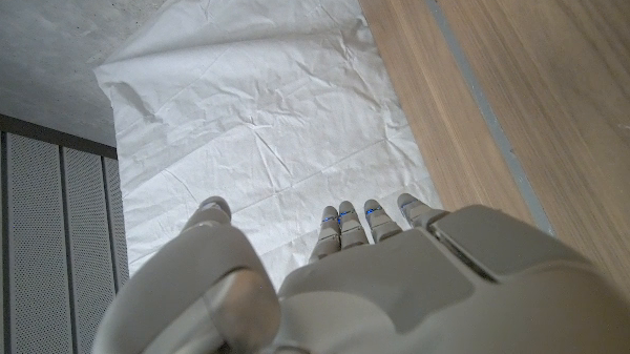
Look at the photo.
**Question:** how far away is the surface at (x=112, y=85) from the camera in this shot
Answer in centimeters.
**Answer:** 80.1 cm.

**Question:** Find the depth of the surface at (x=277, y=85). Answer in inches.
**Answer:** 24.4 in.

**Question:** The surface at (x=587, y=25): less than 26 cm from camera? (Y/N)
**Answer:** Y.

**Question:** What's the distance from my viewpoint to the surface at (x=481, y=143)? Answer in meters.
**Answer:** 0.282 m.

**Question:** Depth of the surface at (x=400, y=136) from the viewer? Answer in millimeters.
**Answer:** 534 mm.

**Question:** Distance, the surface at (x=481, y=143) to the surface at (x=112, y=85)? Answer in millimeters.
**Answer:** 1055 mm.

